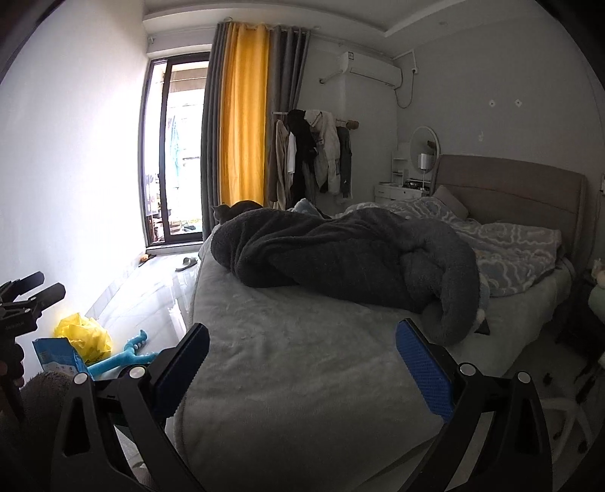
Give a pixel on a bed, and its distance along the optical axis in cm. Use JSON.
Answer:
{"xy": [303, 360], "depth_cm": 34.9}

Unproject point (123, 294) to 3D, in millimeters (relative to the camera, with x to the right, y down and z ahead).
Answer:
(-1330, 295, 1344)

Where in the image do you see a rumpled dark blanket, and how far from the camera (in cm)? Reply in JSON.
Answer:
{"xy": [340, 257], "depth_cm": 57.9}

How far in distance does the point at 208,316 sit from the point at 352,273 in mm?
350

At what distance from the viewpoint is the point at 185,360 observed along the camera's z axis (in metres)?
0.081

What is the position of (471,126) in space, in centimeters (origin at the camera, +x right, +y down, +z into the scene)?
(158.9, -120.2, 149.4)

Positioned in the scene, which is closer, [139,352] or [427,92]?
[139,352]

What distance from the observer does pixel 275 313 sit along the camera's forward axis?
0.494 m

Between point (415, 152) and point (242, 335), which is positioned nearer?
point (242, 335)

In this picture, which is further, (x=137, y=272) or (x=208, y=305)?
(x=137, y=272)

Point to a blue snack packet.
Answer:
(57, 356)

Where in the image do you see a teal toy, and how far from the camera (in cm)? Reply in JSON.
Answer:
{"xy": [125, 356], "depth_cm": 74.2}

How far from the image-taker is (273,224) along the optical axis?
662mm

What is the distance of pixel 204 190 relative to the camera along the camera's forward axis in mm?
1979

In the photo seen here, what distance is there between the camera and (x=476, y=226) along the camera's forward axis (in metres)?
1.296

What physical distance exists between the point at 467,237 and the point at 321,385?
1234 mm

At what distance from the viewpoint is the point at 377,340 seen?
0.400m

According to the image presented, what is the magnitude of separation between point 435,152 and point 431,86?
2.636 ft

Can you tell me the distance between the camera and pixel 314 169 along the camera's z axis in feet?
7.316

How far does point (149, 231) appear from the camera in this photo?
7.239 feet

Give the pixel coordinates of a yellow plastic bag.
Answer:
[83,333]

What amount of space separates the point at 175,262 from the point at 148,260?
1.212 feet
